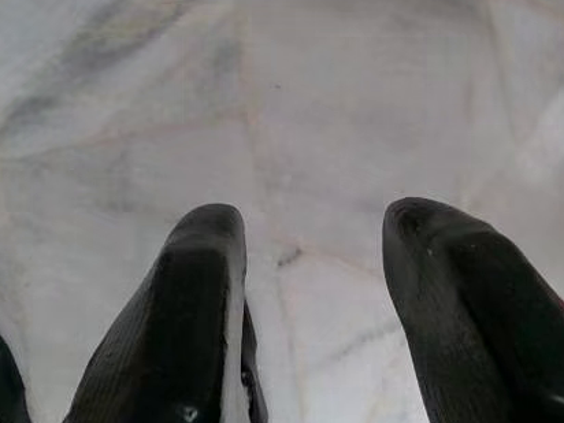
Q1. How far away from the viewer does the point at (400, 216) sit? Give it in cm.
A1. 9.5

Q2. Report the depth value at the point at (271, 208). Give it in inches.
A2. 26.2

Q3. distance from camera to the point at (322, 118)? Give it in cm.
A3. 67.7

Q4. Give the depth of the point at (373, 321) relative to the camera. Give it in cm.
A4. 65.8

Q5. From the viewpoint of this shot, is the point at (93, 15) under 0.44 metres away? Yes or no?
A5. no

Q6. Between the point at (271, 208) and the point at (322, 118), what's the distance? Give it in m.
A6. 0.127

